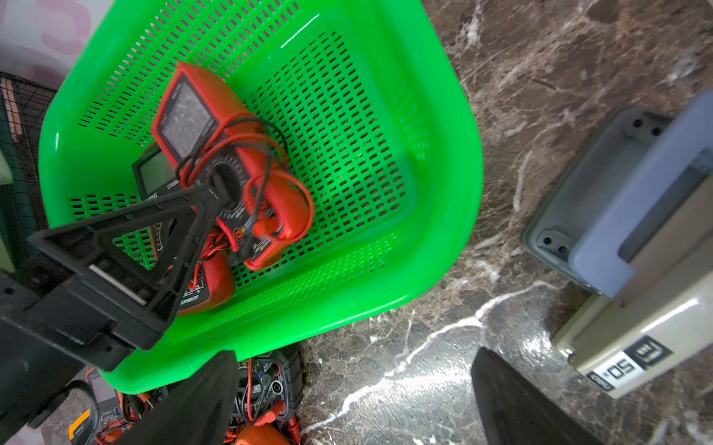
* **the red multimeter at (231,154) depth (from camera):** 21.7 centimetres
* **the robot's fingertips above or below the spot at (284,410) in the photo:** above
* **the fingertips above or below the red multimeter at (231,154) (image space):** below
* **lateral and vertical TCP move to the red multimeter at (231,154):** 10.8 centimetres left, 4.1 centimetres up
